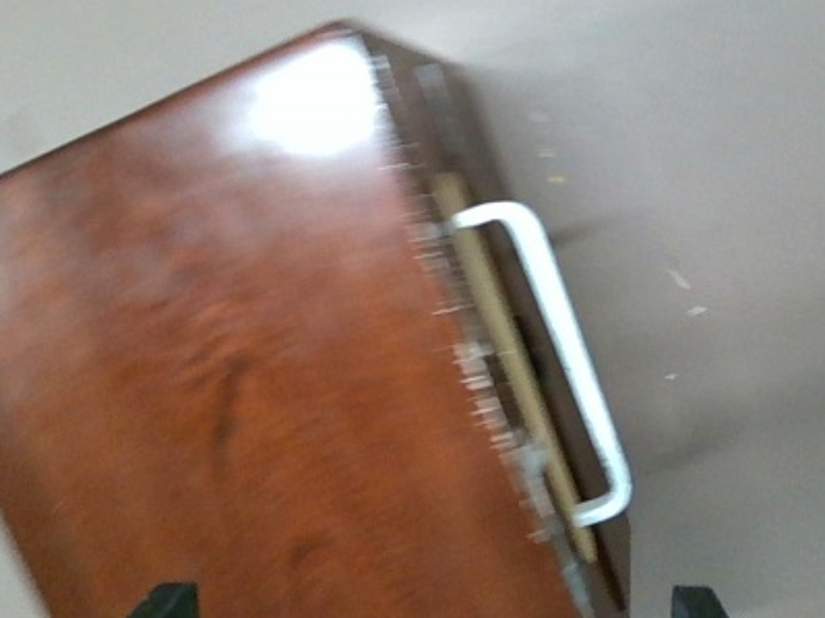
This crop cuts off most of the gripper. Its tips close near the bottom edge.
(1) Going by the picture from the wrist, should the gripper shift up or shift down to point at the white handle near column 520, row 222?
Solution: up
(2) how far in front of the tool tip is the white handle near column 520, row 222, along the approach
Solution: around 21.6 centimetres
(3) With respect to the gripper, is the white handle near column 520, row 222 located on the left or on the right?
Solution: right
